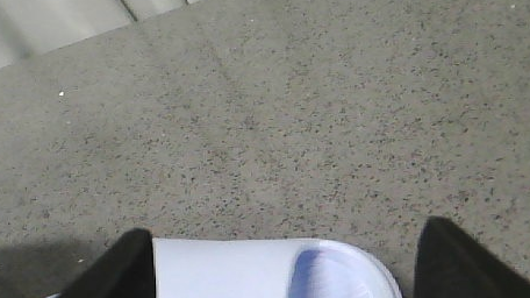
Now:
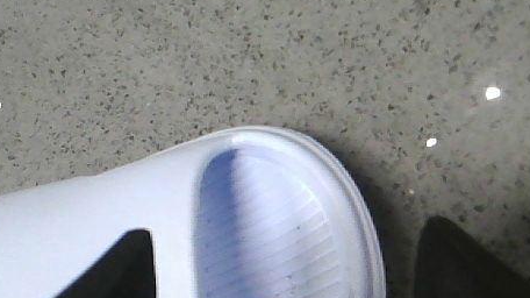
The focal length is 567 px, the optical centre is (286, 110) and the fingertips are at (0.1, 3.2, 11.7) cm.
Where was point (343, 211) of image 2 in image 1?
out of view
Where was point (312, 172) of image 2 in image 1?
[371, 273]
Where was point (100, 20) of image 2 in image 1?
[229, 150]
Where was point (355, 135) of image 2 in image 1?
[400, 267]
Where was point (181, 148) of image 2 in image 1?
[283, 240]
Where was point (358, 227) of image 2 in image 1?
out of view
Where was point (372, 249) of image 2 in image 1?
out of view
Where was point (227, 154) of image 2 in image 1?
[311, 253]
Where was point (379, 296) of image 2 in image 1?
out of view
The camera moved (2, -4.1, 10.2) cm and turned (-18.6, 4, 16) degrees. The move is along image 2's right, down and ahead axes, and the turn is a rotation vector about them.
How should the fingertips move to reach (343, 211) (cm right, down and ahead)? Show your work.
Same point in image 1: out of view, so can't triangulate
Depth ≈ 16.0 cm
Right of the camera = (x - centre x) * depth / focal length = (343 - 286) * 16.0 / 567 = 1.6 cm
Down from the camera = (y - centre y) * depth / focal length = (211 - 110) * 16.0 / 567 = 2.9 cm
From the fingertips = (right, down, depth) - fingertips = (1.6, 2.9, 16.0) - (0.1, 3.2, 11.7) = (1.5, -0.3, 4.3) cm
Would the fingertips close on that exact spot? no
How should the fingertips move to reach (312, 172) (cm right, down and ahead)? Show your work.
Same point in image 1: (371, 273)
Lens distortion: small
Corrected for the turn = (371, 273) rotated by (18.6, -4, -16) degrees = (344, 63)
Parallax in y = 63 - 172 = -109 px
Pixels from centre = 63 - 110 = -47 px
Depth = (focal length * move down - pixels from centre * move ahead) / parallax = (567 * (-4.1) - (-47) * 10.2) / (-109) = (-2324.7 - (-479.4)) / (-109) = -1845.3 / (-109) = 16.9 cm
Right of the camera = (x - centre x) * depth / focal length = (312 - 286) * 16.9 / 567 = 0.8 cm
Down from the camera = (y - centre y) * depth / focal length = (172 - 110) * 16.9 / 567 = 1.8 cm
From the fingertips = (right, down, depth) - fingertips = (0.8, 1.8, 16.9) - (0.1, 3.2, 11.7) = (0.7, -1.4, 5.2) cm
Would the fingertips close on that exact spot? no
